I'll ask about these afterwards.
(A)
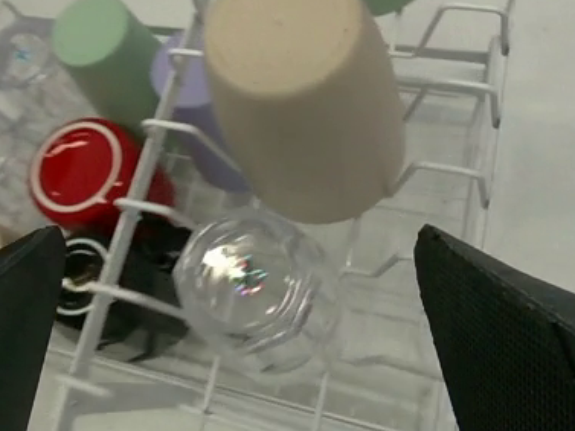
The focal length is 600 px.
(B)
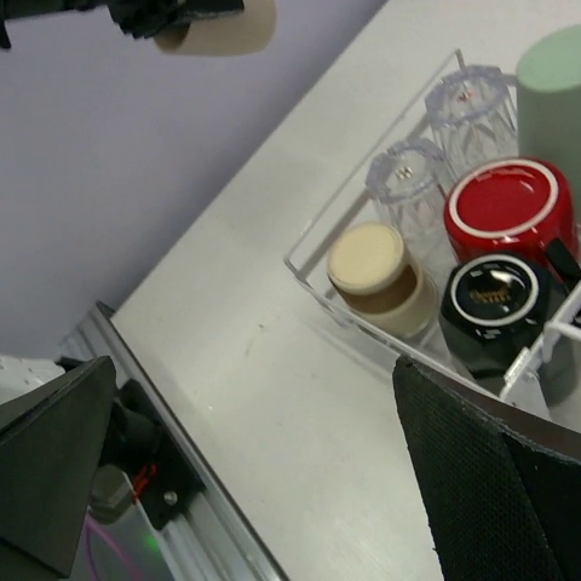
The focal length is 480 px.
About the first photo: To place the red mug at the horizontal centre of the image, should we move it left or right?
right
